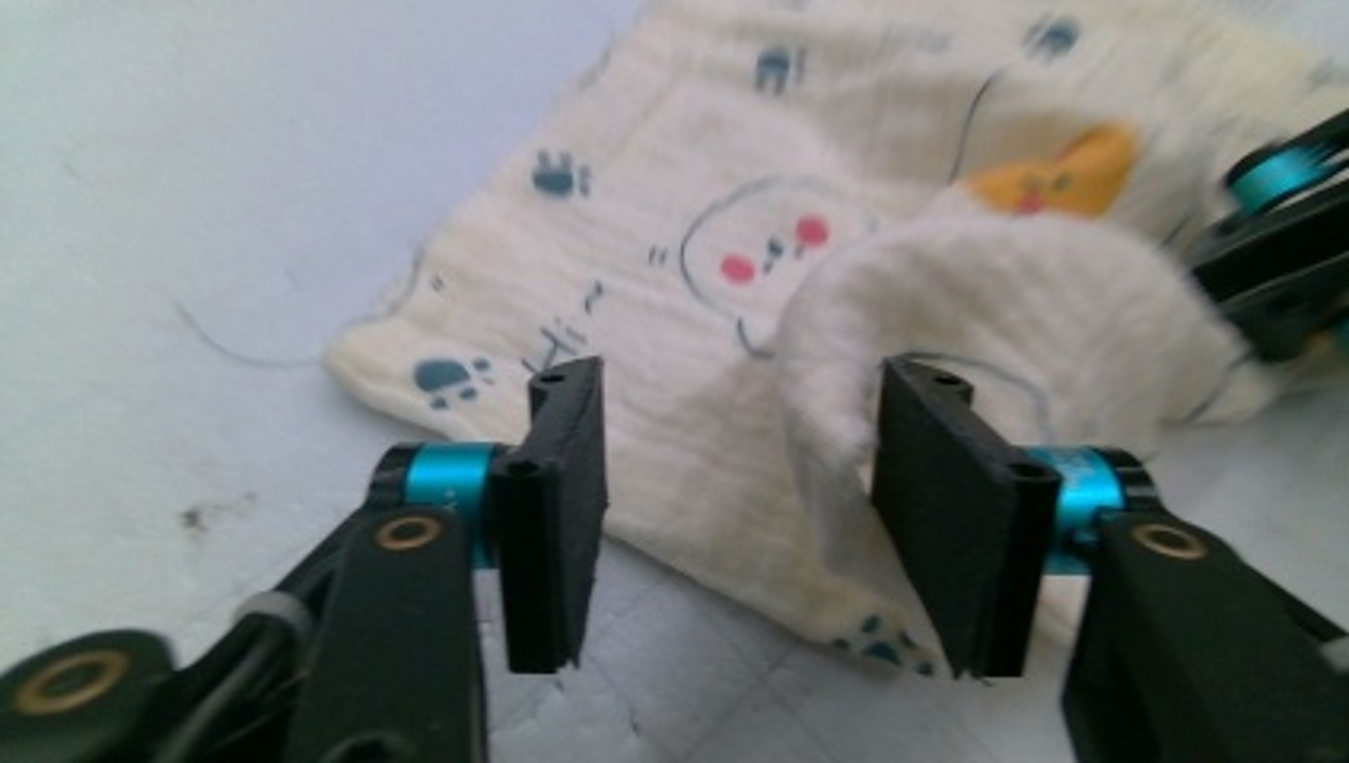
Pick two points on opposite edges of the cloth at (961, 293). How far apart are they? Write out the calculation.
Physical span ≈ 17.1 cm
Edges: (576, 86), (1175, 409)
Apparent span = √((1175 - 576)² + (409 - 86)²) = 681 px
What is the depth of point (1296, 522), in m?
0.14
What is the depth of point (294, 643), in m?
0.06
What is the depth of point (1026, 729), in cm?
11.6
